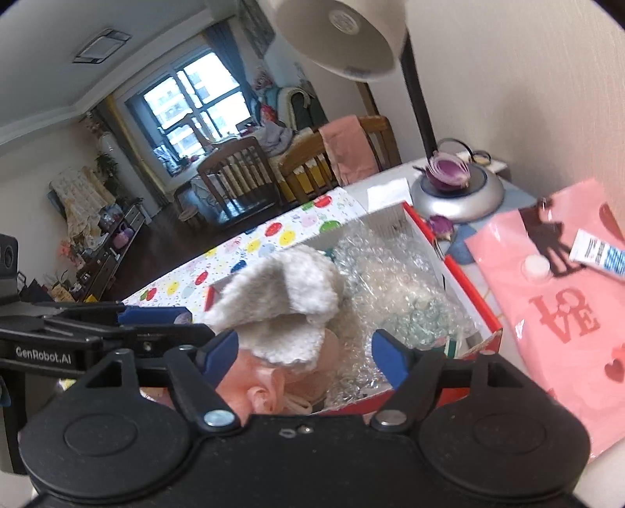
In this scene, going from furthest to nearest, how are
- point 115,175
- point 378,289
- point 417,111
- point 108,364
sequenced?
point 115,175 → point 417,111 → point 378,289 → point 108,364

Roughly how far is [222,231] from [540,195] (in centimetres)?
147.7

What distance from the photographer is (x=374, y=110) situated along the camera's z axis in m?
1.80

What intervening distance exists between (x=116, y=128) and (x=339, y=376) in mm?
4982

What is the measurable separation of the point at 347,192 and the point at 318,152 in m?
0.46

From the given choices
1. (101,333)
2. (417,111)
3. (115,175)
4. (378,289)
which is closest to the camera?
(101,333)

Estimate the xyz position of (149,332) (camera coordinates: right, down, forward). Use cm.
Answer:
(-8.2, 3.5, 13.3)

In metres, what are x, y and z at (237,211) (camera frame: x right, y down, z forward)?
(-0.408, -0.310, 1.640)

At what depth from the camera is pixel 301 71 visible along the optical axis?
1666mm

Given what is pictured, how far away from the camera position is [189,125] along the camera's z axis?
389.0cm

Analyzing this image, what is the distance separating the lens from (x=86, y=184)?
2975 mm

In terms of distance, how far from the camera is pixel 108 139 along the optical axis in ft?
11.22

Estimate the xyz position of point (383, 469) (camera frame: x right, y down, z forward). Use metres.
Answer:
(0.014, 0.037, 0.042)

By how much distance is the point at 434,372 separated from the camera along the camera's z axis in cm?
8.3

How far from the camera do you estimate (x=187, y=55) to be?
3.25 metres

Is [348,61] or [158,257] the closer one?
[348,61]

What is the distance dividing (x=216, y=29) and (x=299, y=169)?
324.5 centimetres

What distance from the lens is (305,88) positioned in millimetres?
1710

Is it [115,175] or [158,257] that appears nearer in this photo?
[158,257]

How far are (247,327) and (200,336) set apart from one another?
0.04m

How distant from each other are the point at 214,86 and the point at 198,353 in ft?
15.64

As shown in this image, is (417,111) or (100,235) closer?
(417,111)

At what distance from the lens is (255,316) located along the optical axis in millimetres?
182
